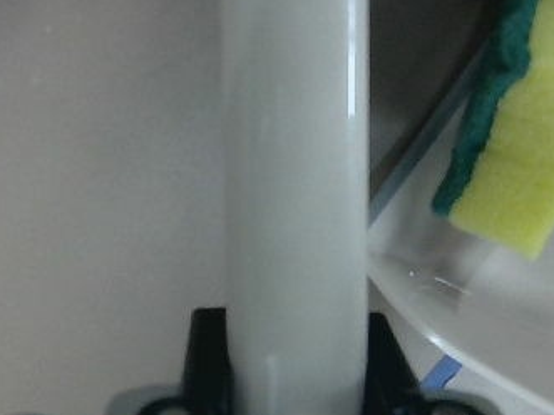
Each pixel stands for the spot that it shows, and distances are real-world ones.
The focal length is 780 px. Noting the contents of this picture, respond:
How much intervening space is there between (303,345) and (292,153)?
0.104 feet

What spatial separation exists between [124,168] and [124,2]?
0.151 feet

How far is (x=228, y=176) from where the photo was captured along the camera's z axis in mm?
129

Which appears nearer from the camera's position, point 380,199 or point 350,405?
point 350,405

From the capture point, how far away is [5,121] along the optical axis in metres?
0.20

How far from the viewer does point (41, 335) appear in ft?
0.76

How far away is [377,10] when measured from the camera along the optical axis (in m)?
0.21

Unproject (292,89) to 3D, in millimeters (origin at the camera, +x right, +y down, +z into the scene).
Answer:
(2, -18, 121)

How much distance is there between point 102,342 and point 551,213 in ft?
0.45

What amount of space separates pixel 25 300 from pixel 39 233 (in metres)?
0.02

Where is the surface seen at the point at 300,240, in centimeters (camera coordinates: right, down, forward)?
(0.4, 0.5, 12.5)

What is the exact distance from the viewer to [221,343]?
0.453 ft

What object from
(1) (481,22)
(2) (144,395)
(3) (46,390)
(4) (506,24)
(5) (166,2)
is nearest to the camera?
(2) (144,395)

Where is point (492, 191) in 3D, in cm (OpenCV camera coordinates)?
(4.7, -0.4, 17.4)

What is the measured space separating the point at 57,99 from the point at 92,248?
0.05 meters

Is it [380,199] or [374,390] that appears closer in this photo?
[374,390]

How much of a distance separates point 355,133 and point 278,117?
0.042ft

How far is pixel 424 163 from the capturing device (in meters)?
0.24

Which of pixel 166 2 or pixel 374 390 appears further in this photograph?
pixel 166 2

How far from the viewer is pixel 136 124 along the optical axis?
20.9 cm

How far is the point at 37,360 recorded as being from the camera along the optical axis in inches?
9.27

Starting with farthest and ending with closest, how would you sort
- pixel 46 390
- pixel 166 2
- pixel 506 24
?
pixel 46 390
pixel 166 2
pixel 506 24

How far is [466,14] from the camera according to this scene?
0.718ft
